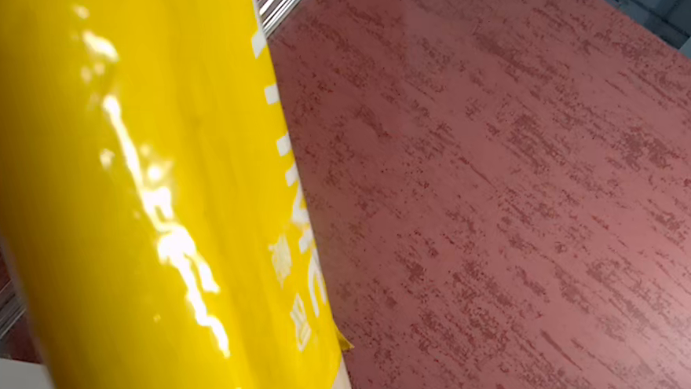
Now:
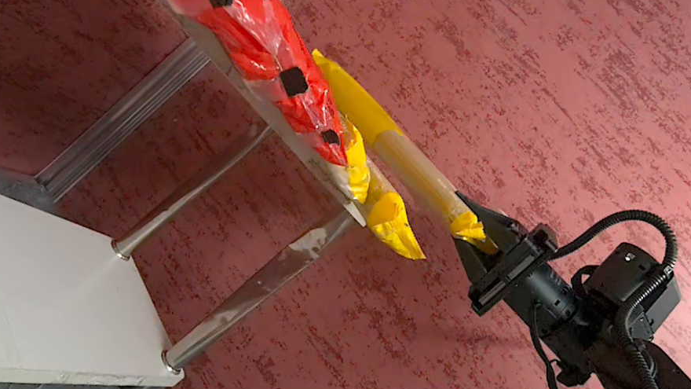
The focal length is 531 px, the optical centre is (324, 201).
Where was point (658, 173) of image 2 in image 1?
[577, 222]
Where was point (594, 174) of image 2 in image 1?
[519, 231]
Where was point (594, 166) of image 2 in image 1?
[518, 224]
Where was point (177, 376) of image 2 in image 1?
out of view
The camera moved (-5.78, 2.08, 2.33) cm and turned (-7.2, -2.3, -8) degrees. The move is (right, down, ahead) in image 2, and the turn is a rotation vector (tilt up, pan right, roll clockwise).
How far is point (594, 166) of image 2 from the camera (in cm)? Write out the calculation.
Same point in image 1: (518, 224)
Lens distortion: small
Corrected for the turn = (518, 224) rotated by (7.2, 2.3, 8) degrees = (542, 186)
Disparity in x = 542 − 594 = -52 px
Pixels from centre = 542 − 324 = 218 px
Depth = (focal length × move right − pixels from centre × move ahead) / disparity = (531 × (-5.78) − 218 × 2.33) / (-52) = (-3069.18 − 507.94) / (-52) = -3577.12 / (-52) = 68.8 cm
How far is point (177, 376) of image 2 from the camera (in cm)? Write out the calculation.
Same point in image 1: out of view, so can't triangulate
Depth ≈ 60.8 cm
